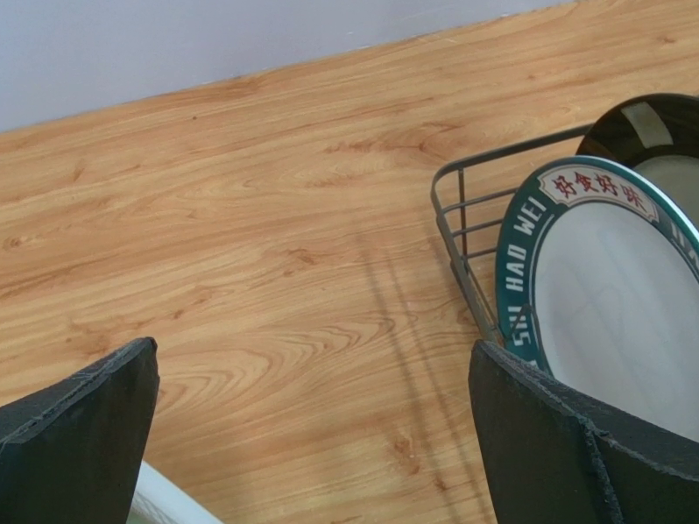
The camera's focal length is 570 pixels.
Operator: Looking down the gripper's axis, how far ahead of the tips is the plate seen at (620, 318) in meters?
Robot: 0.095 meters
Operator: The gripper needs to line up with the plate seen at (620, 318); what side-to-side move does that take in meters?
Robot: right: 0.158 meters
